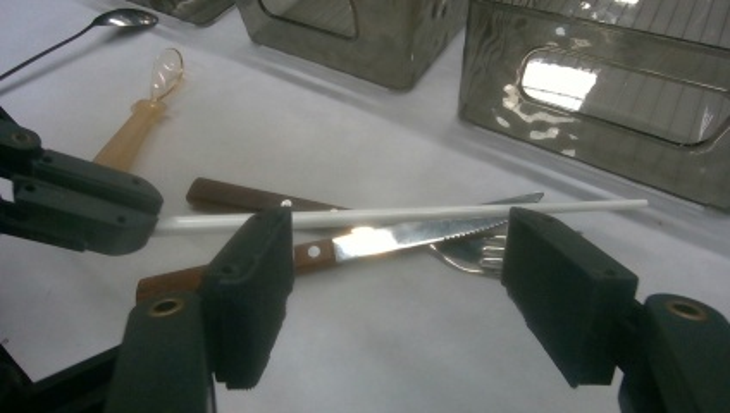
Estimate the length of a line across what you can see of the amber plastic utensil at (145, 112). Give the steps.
True size: about 1.9 cm
Opposite edges: (134, 105), (157, 119)
Size in pixels = sqrt((157 - 134)^2 + (119 - 105)^2) = 27 px
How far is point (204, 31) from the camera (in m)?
0.323
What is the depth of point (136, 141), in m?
0.244
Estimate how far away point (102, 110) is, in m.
0.274
